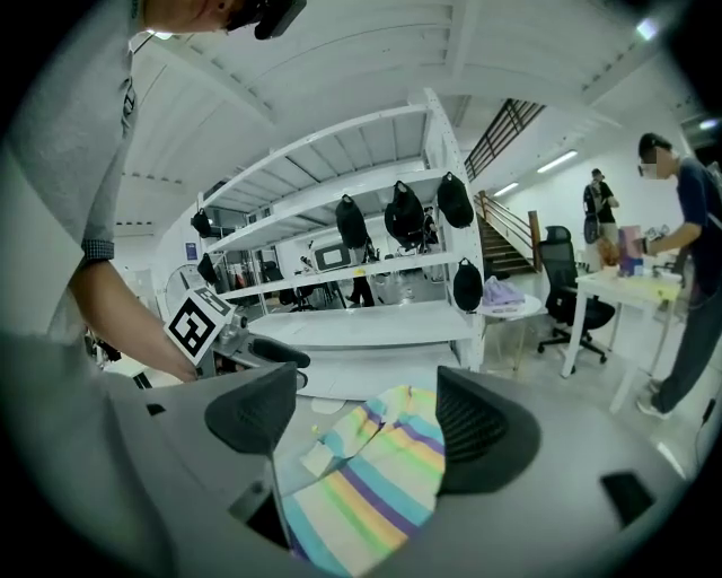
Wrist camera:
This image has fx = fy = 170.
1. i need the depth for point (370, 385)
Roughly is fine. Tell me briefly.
About 113 centimeters from the camera.
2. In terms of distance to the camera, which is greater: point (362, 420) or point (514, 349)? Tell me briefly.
It would be point (514, 349).
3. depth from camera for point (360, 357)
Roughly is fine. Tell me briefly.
Approximately 152 centimeters.
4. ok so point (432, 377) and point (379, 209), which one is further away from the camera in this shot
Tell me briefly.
It's point (379, 209).
